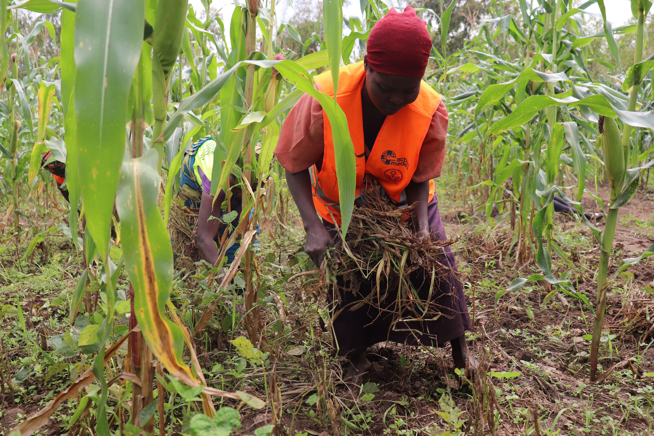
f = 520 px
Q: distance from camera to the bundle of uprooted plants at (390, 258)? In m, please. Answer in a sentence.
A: The bundle of uprooted plants at (390, 258) lies at roughly 1.628 m from the camera.
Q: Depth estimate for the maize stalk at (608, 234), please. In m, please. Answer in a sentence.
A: The z-distance from the camera to the maize stalk at (608, 234) is 1.762 m.
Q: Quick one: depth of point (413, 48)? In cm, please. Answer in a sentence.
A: Point (413, 48) appears at a camera distance of 152.2 cm.
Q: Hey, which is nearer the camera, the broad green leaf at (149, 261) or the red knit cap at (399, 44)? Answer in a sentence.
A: Of the two, the broad green leaf at (149, 261) and the red knit cap at (399, 44), the one nearest the camera is the broad green leaf.
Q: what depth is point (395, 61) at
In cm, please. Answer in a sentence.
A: In this image, the depth of point (395, 61) is roughly 152.8 cm.
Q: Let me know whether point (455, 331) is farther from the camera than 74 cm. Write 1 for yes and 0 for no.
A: 1
